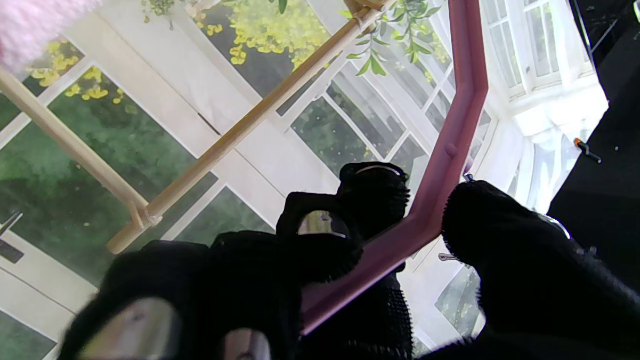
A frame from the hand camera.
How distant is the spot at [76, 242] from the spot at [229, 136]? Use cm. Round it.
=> 27
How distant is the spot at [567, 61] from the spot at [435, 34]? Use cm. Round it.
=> 43
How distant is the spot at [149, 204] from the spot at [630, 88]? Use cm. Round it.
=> 349
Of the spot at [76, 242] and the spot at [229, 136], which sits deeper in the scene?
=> spot at [76, 242]
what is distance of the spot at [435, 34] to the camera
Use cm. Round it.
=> 61
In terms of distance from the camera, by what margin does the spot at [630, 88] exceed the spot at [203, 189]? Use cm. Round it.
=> 204
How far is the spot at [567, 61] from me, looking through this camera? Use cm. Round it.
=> 78
